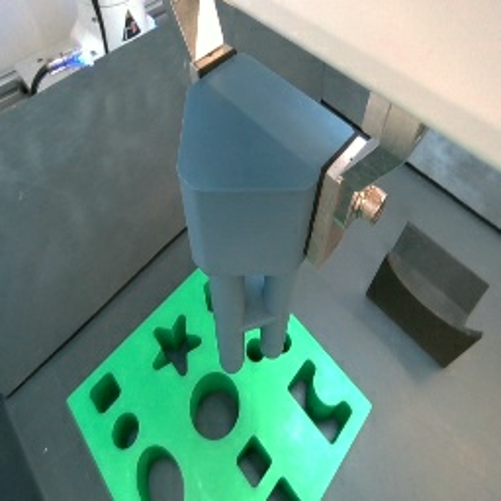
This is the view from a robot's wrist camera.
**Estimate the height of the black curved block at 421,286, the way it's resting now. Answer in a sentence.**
As it sits, the black curved block at 421,286 is 2.6 in tall.

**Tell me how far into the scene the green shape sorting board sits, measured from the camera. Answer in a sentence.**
The scene depth at the green shape sorting board is 12.4 in.

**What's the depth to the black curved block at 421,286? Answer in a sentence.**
The image puts the black curved block at 421,286 at a depth of 17.2 in.

